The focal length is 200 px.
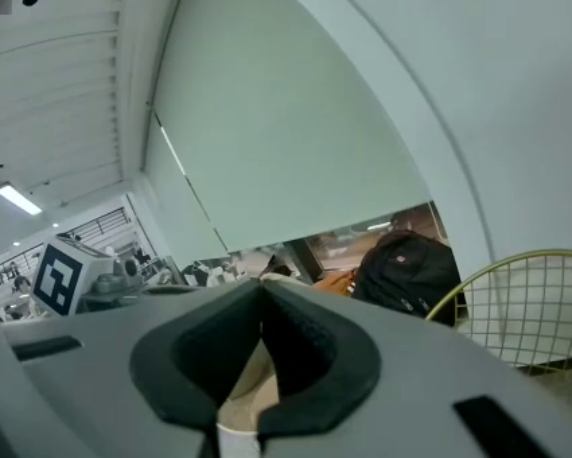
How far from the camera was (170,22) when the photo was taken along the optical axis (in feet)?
2.800

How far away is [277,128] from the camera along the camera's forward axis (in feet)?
2.861

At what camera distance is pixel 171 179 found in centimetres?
213.9

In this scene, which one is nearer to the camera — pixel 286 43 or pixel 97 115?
pixel 286 43

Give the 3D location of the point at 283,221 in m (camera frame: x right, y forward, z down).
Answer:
(-0.015, 1.201, -0.042)

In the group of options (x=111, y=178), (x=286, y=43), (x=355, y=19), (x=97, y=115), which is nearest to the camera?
(x=355, y=19)

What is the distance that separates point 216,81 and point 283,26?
556 mm

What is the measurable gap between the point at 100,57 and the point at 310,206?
2251 millimetres

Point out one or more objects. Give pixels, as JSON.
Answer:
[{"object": "wire basket", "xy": [560, 302]}]

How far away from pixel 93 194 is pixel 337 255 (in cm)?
464.5

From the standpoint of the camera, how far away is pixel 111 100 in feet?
5.013

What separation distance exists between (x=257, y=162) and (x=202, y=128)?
56.9cm

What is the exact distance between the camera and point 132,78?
1.228 metres

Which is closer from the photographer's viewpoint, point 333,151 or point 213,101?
point 333,151

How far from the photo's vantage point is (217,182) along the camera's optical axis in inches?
57.64

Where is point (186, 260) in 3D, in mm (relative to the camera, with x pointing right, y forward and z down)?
(-1657, 3264, 586)

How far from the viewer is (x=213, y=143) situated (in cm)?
125.7

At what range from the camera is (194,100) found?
1.140m
